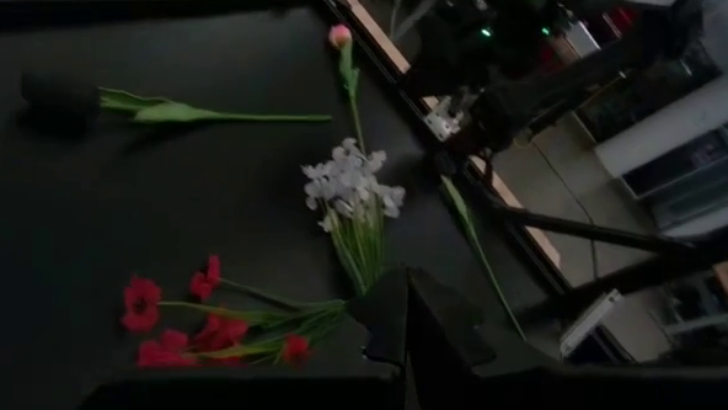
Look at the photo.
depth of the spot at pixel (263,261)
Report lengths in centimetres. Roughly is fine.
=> 37 cm.
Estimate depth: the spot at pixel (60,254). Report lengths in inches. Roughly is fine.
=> 10 in.
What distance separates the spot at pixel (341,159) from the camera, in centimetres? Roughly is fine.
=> 43 cm.
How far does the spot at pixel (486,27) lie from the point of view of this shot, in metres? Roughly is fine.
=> 0.49 m.
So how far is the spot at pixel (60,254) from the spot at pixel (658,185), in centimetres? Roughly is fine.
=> 687 cm.
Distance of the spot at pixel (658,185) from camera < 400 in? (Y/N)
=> Y.
